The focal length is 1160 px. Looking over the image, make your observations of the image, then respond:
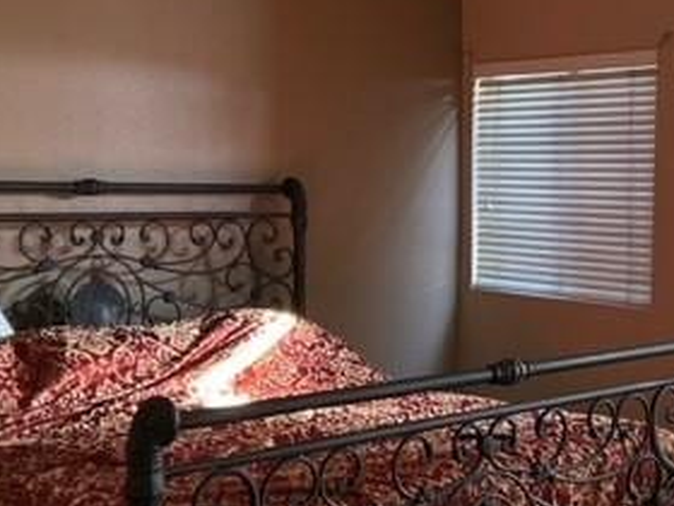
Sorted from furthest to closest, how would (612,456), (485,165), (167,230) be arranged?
(485,165) > (167,230) > (612,456)

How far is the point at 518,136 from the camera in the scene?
17.8 feet

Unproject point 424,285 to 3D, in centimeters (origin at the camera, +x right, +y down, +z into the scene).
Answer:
(43, 16, 559)

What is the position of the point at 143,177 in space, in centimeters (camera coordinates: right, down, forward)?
(-75, -30, 465)

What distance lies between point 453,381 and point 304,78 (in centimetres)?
271

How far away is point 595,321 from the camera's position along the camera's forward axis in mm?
5112

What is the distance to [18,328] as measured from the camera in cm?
432

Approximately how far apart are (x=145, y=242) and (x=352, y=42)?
4.40 ft

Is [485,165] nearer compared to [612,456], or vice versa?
[612,456]

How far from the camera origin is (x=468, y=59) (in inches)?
222

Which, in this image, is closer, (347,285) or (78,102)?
(78,102)

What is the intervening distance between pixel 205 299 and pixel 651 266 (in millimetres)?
1879

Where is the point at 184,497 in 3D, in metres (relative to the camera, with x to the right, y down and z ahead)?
(-0.34, 0.55, 2.67)

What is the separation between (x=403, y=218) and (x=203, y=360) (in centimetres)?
164

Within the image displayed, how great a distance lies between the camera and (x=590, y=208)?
5.13 m

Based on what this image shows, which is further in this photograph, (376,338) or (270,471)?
(376,338)

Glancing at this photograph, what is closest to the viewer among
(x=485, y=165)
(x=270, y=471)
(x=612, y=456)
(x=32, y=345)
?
(x=270, y=471)

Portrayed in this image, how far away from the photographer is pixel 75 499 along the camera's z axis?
108 inches

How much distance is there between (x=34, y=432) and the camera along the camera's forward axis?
11.3ft

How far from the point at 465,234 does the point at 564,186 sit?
651mm

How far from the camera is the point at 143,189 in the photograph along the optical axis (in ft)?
15.1

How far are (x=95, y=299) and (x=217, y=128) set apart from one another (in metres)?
0.89

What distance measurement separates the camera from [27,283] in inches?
173
